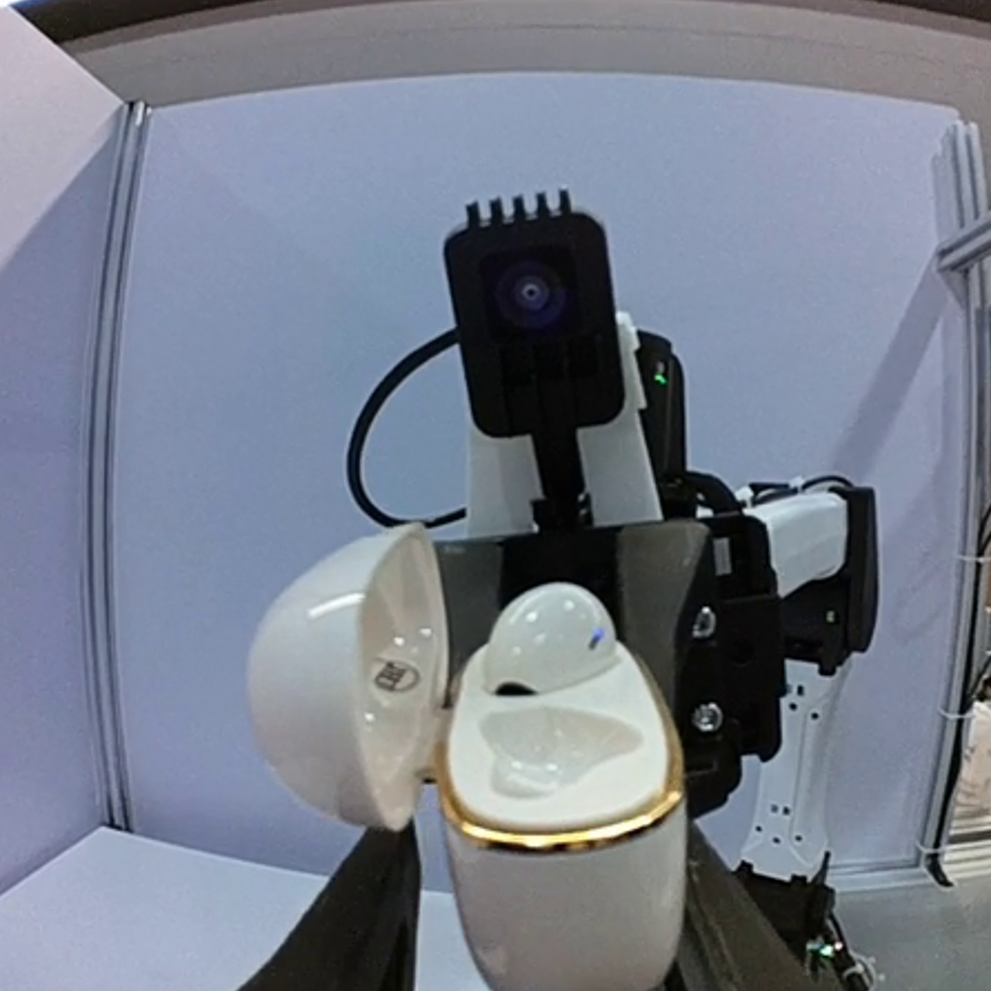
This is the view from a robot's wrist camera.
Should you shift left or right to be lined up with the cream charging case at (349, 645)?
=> Left
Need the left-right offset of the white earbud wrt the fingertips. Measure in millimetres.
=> Right by 2 mm
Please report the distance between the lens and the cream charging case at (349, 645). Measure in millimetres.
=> 74 mm
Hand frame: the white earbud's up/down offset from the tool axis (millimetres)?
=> Up by 29 mm
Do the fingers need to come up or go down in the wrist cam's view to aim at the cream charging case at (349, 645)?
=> Up
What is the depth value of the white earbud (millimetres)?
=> 89 mm
